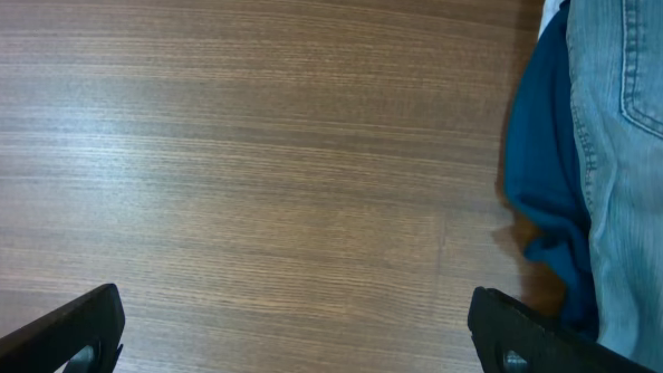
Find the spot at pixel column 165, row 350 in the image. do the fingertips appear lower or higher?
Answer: higher
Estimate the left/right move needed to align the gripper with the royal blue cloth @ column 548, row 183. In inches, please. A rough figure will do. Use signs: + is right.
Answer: 8
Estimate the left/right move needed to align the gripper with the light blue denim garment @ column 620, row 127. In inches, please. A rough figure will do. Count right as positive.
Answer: 9
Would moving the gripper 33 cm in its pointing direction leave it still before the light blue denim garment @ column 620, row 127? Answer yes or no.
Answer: no
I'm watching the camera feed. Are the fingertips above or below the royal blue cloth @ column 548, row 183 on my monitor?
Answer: below
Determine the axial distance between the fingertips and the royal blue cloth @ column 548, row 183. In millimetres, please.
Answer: 192
